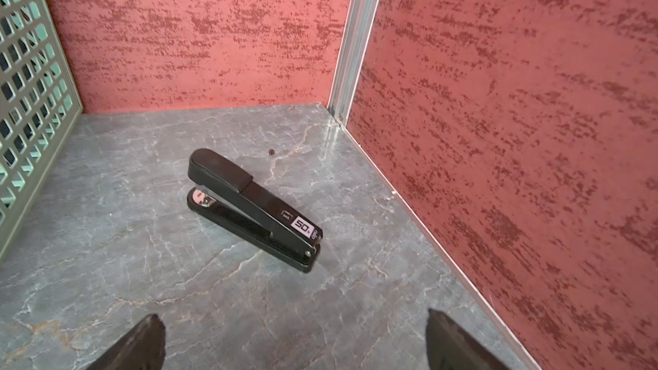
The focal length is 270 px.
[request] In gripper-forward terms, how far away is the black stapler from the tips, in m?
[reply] 0.150 m
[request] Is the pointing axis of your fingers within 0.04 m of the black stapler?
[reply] no
